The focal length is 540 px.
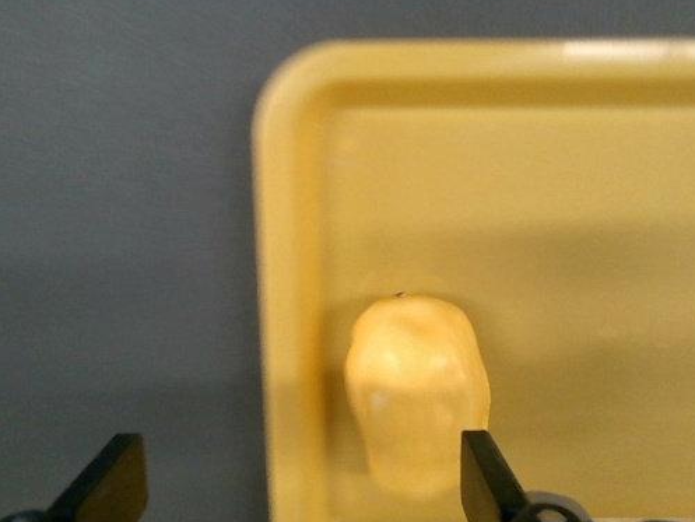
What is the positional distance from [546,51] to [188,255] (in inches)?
7.13

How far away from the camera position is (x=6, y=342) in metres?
0.269

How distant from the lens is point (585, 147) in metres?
0.247

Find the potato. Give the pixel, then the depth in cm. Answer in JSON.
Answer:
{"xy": [417, 389], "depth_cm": 20.3}

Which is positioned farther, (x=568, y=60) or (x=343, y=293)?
(x=343, y=293)

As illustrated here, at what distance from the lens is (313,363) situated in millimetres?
257

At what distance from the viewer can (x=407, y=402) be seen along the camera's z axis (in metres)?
0.203

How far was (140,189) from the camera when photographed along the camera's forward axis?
0.253 metres

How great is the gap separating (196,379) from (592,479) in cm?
21.0

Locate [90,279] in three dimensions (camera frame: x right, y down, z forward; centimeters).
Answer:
(-12.6, 0.9, 26.2)

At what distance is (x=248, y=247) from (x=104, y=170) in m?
0.076

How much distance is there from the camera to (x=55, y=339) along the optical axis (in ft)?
0.881

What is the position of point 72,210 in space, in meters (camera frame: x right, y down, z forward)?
(-0.132, -0.024, 0.255)

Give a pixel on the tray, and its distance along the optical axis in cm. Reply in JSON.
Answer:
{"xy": [588, 199], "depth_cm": 25.1}

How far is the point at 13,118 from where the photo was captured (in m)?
0.246

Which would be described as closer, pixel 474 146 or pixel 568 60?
pixel 568 60

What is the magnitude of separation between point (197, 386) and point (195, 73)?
0.499ft

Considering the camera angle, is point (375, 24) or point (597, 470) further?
point (597, 470)

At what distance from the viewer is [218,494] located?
0.287m
